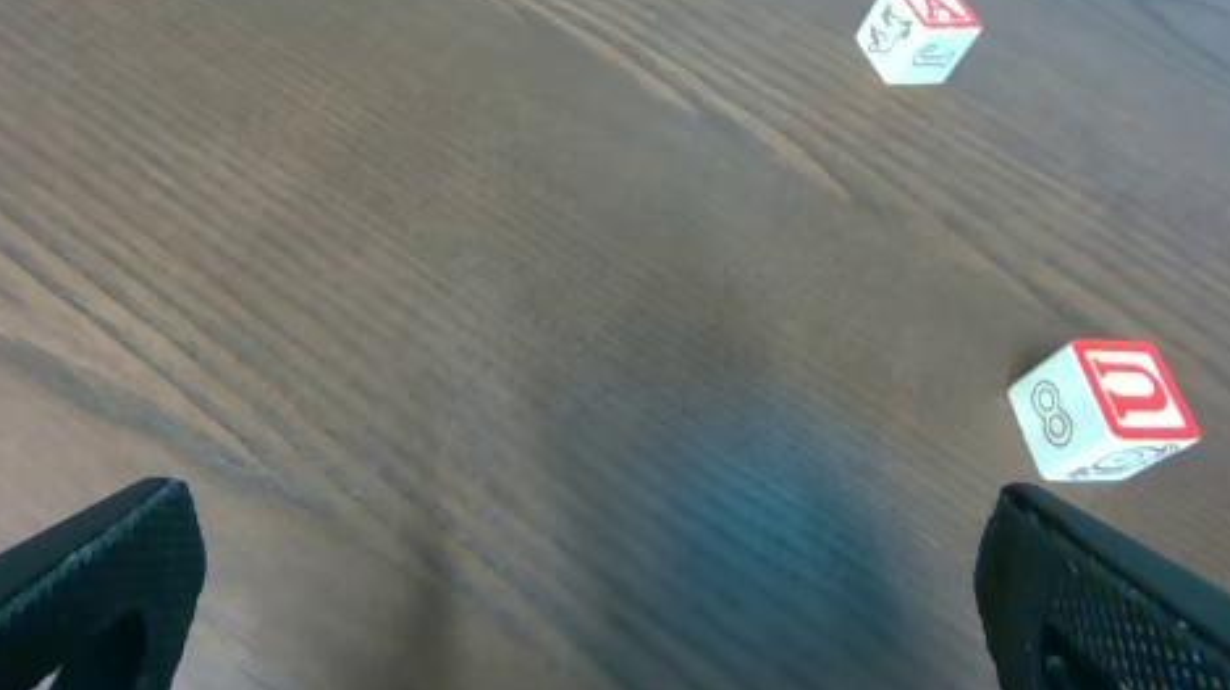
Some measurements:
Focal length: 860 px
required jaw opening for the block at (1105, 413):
42mm
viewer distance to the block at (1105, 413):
229mm
